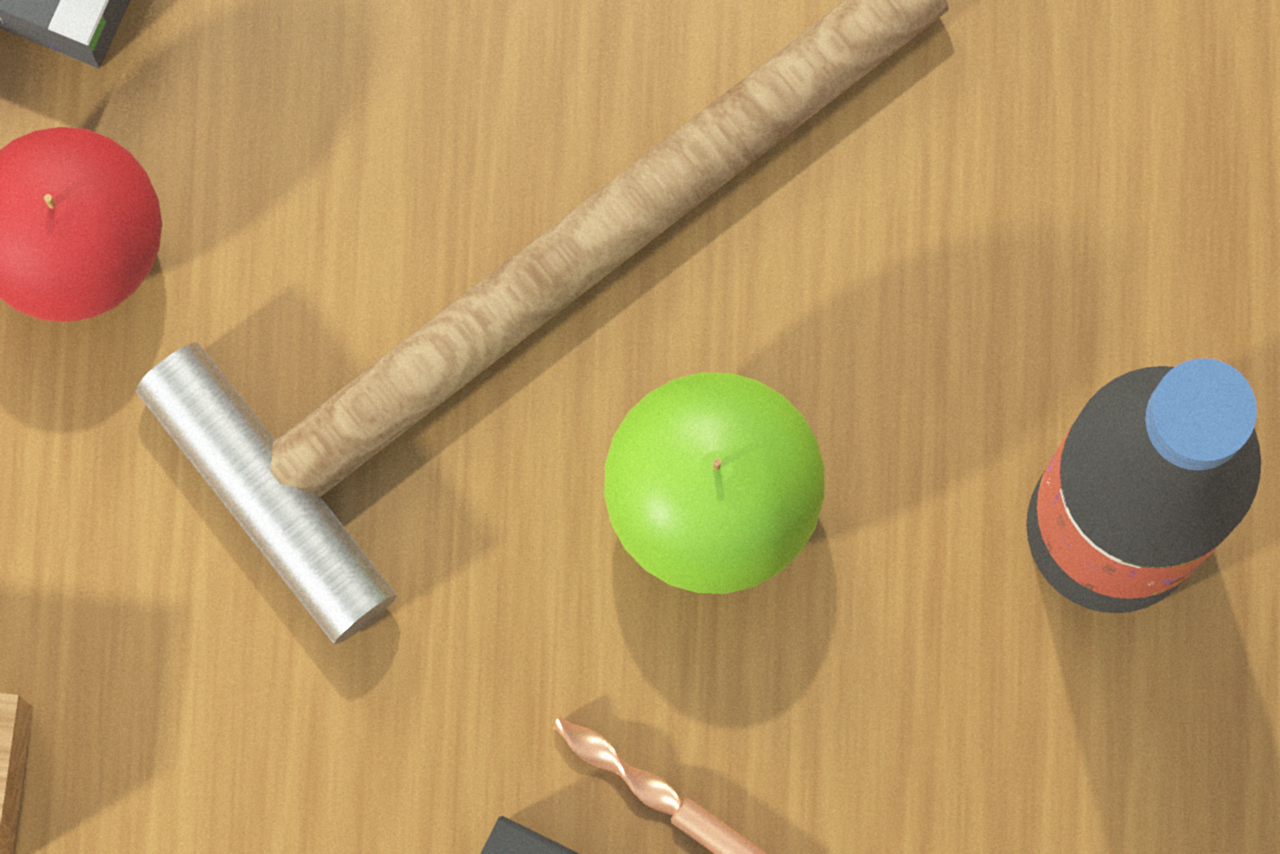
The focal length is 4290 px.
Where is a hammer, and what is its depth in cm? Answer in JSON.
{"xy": [491, 319], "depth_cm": 144.9}
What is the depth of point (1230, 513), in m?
1.313
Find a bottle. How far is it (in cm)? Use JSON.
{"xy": [1146, 484], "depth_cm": 128.9}
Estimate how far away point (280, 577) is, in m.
1.460
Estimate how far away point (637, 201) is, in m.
1.456
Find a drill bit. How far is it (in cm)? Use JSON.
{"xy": [657, 793], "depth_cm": 144.0}
